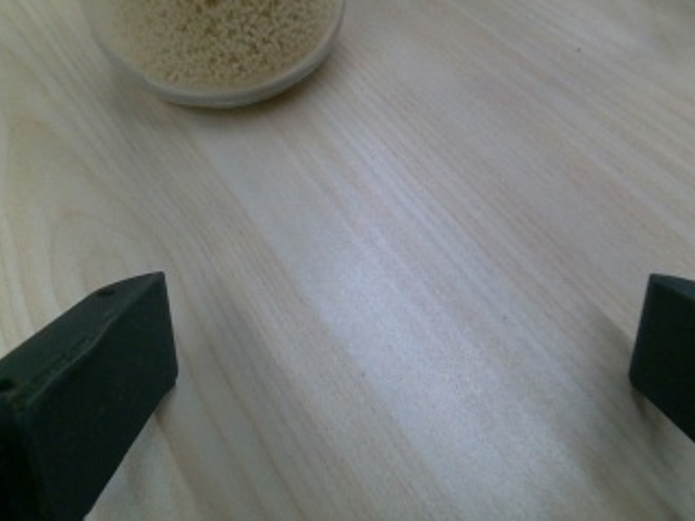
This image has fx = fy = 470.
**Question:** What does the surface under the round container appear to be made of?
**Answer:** It appears to be made of wood or a wood-look material.

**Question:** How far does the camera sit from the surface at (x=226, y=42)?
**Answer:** around 15.2 cm

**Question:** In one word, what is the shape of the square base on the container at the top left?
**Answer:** Round

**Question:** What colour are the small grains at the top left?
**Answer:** The grains are a light tan colour.

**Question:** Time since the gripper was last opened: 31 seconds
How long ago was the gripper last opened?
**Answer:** 31 seconds ago

